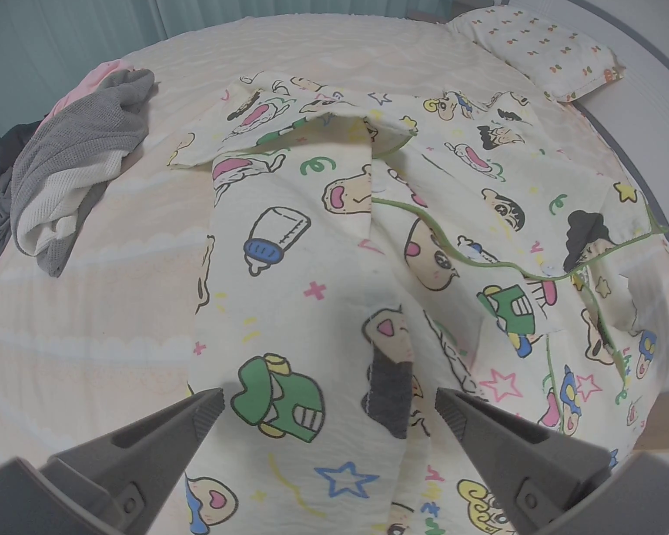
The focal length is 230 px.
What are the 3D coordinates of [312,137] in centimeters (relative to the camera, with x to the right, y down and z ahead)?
(-1.4, -8.7, 13.9)

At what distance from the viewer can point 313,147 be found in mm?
139

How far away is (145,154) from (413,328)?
0.300m

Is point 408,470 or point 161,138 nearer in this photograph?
point 408,470

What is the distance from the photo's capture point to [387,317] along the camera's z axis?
84 millimetres

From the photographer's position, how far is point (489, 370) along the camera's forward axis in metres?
0.103

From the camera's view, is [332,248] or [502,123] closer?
[332,248]

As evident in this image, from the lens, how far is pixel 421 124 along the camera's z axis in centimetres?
20.9

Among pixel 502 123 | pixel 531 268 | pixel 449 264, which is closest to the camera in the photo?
pixel 449 264

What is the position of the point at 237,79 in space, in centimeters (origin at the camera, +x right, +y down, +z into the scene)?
(-10.8, -21.5, 20.0)

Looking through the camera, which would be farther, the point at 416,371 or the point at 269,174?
the point at 269,174

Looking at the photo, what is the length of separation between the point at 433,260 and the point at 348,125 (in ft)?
0.326

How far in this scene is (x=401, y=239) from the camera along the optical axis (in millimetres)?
123

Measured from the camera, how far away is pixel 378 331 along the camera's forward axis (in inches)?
3.22

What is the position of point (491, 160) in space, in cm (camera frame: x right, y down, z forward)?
(16.4, -11.3, 19.5)

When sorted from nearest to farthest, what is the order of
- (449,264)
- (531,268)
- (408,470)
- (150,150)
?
(408,470), (449,264), (531,268), (150,150)

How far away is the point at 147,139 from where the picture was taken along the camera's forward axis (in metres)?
0.195

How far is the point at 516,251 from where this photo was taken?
14.4 centimetres

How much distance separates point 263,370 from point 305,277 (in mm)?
46

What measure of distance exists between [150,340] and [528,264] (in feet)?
0.874

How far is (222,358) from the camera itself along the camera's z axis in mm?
97

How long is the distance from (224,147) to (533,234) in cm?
26.0

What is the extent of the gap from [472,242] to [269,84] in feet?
0.772
